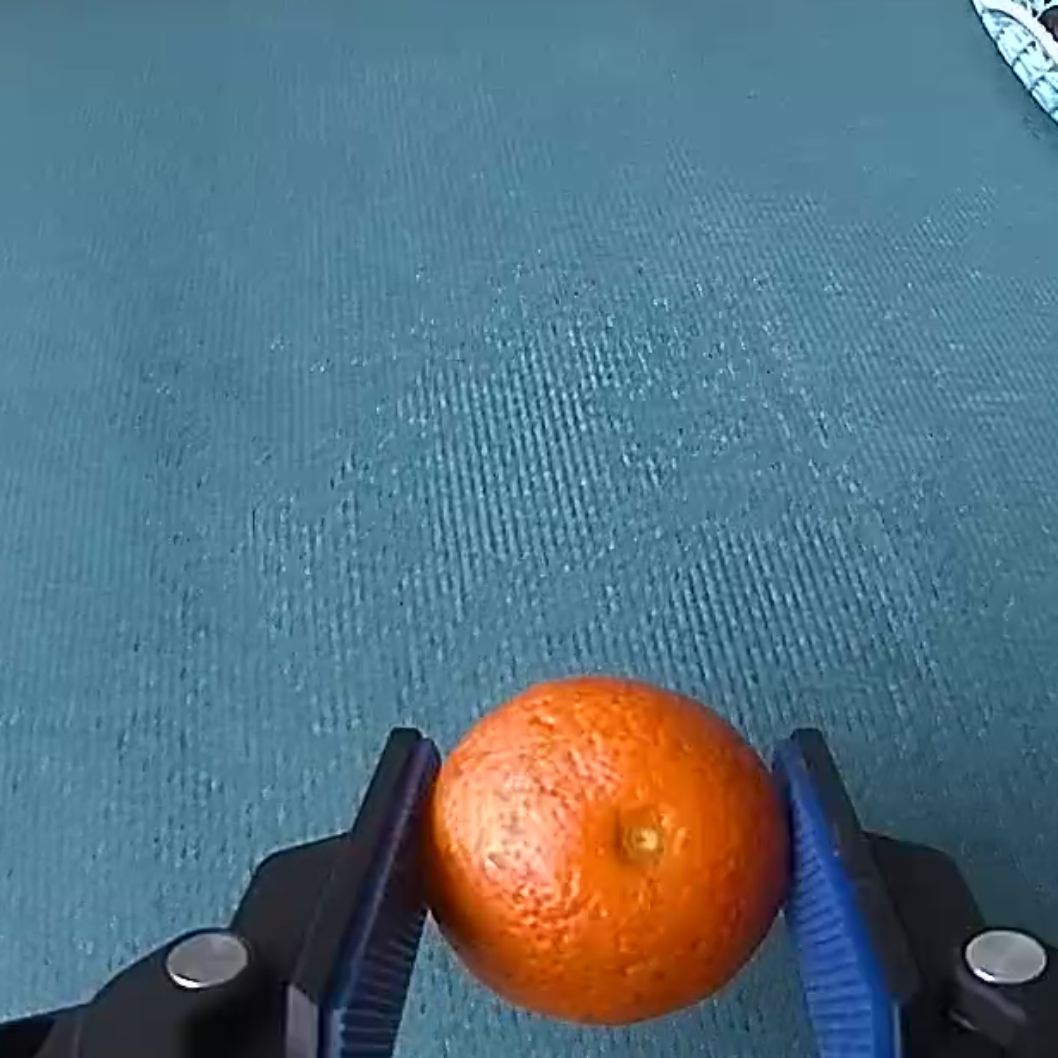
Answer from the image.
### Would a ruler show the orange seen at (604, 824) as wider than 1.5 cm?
yep

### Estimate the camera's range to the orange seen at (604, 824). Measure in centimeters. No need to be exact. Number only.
10

